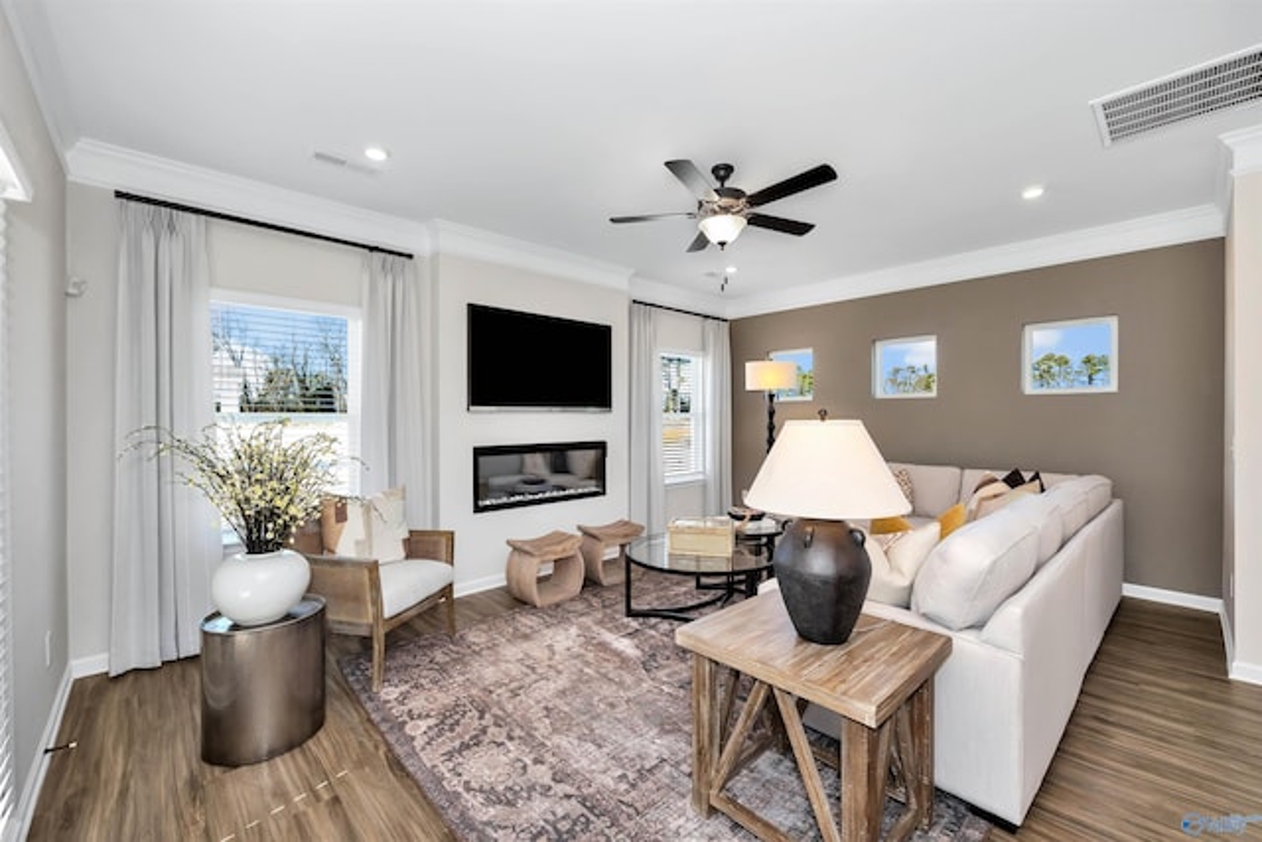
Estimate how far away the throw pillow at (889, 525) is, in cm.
265.4
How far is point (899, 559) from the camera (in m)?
2.062
